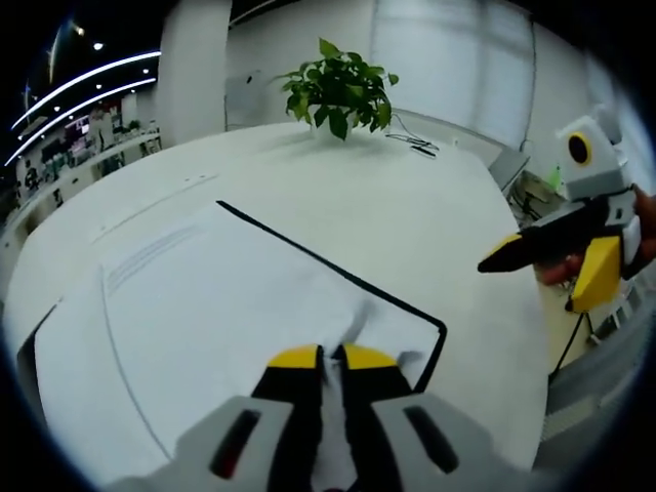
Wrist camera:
the page @ (237, 309) z-depth: 14cm
the spot at pixel (227, 93) z-depth: 252cm
the spot at pixel (468, 113) z-depth: 145cm
the spot at pixel (182, 260) z-depth: 17cm
the spot at pixel (392, 180) z-depth: 41cm
the spot at pixel (469, 131) z-depth: 155cm
